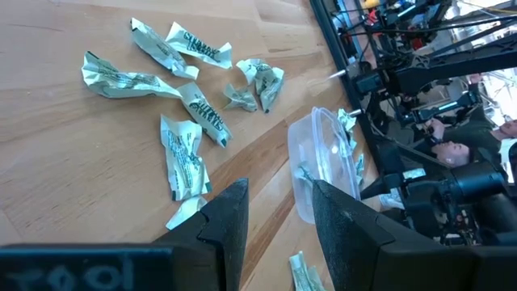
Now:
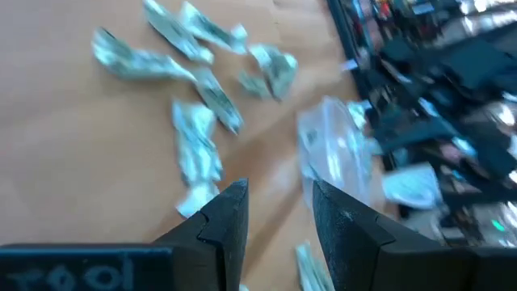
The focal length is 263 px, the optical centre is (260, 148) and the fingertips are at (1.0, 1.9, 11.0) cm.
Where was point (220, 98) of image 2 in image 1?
[207, 112]
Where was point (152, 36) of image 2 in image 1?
[137, 55]
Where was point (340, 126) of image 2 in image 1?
[330, 133]
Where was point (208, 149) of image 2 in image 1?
[196, 163]
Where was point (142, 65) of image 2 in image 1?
[127, 83]
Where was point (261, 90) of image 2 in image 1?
[249, 103]
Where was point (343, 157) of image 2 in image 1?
[334, 164]
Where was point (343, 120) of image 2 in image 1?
[333, 127]
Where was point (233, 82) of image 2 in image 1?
[220, 96]
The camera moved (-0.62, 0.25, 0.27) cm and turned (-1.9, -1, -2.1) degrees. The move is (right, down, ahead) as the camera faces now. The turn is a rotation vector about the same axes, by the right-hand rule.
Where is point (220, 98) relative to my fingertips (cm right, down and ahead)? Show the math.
In image 1: (207, 112)
Lens distortion: small
With the camera's turn undone = (207, 112) rotated by (1.9, 1, 2.1) degrees = (213, 101)
Disparity in x = 213 - 220 = -7 px, too small to triangulate
Estimated depth ≈ 20.8 cm
Right of the camera = (x - centre x) · depth / focal length = (220 - 260) · 20.8 / 263 = -3.2 cm
Down from the camera = (y - centre y) · depth / focal length = (98 - 148) · 20.8 / 263 = -4.0 cm
From the fingertips = (right, down, depth) - fingertips = (-3.2, -4.0, 20.8) - (1.0, 1.9, 11.0) = (-4.2, -5.9, 9.8) cm
Would the fingertips close on that exact spot? no
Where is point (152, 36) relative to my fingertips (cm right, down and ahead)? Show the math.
In image 1: (137, 55)
Lens distortion: small
With the camera's turn undone = (137, 55) rotated by (1.9, 1, 2.1) degrees = (145, 41)
Disparity in x = 145 - 152 = -7 px, too small to triangulate
Estimated depth ≈ 17.9 cm
Right of the camera ≈ -7.5 cm
Down from the camera ≈ -7.7 cm
From the fingertips = (right, down, depth) - fingertips = (-7.5, -7.7, 17.9) - (1.0, 1.9, 11.0) = (-8.5, -9.6, 6.9) cm
Would the fingertips close on that exact spot? no
